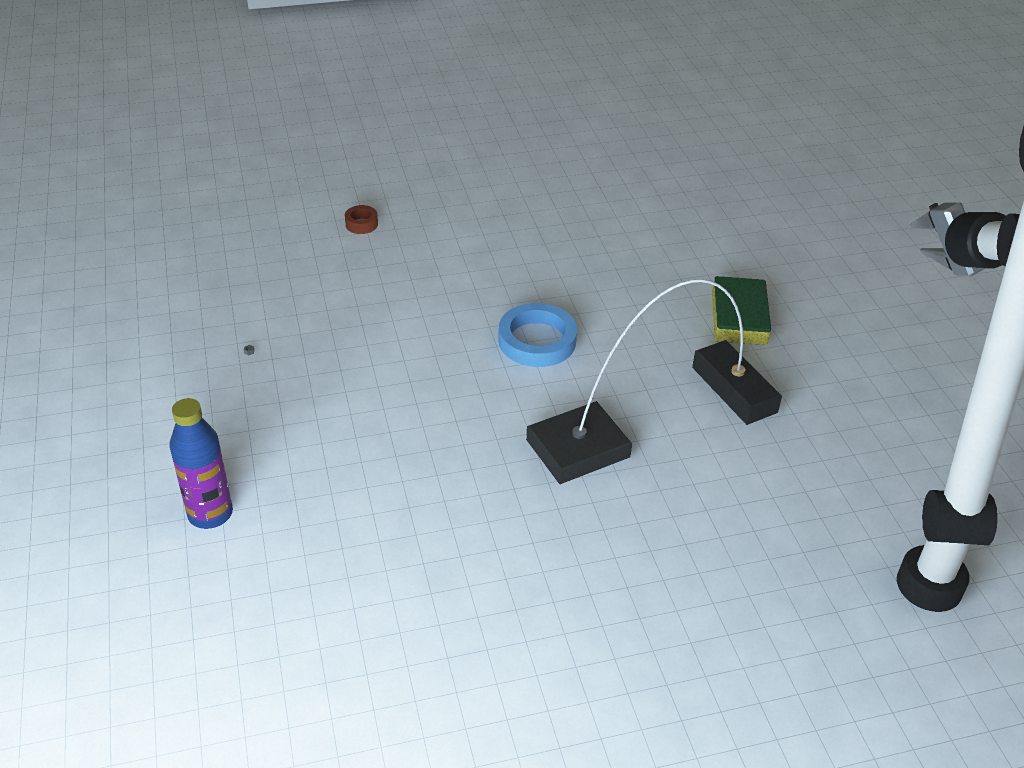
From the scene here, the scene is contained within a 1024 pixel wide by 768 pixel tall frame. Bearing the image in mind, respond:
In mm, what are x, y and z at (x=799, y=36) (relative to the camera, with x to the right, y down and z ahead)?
(566, -684, 2298)

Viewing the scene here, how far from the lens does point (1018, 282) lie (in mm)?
1080

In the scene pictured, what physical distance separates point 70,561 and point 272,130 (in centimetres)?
93.3

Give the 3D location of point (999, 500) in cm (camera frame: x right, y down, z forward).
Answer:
(59.0, 14.1, 141.4)

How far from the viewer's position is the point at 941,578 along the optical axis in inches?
49.99

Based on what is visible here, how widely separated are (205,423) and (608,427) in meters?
0.487

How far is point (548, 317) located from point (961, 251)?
1.823 ft

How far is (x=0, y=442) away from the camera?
1.443 meters

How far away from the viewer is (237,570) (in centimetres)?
130.8

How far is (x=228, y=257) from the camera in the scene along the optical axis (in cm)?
172.9

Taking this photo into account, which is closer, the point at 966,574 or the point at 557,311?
the point at 966,574

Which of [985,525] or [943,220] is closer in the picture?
[985,525]

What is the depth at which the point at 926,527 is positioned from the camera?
124.4cm

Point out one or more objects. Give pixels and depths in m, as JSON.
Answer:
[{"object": "bottle", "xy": [199, 467], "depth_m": 1.282}]

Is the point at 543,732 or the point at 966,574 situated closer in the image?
the point at 543,732

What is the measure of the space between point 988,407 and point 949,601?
0.823ft

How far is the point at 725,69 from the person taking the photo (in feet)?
7.190

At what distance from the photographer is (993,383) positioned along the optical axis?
3.713ft
